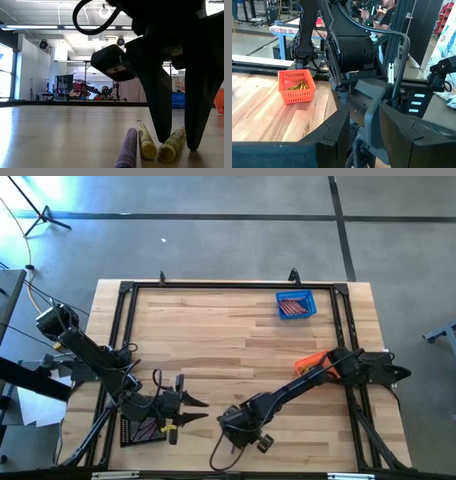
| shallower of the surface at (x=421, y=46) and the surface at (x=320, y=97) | The surface at (x=320, y=97) |
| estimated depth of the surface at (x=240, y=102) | 1.6 ft |
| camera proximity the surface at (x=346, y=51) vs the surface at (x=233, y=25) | The surface at (x=346, y=51) |
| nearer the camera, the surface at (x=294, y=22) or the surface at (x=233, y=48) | The surface at (x=294, y=22) |
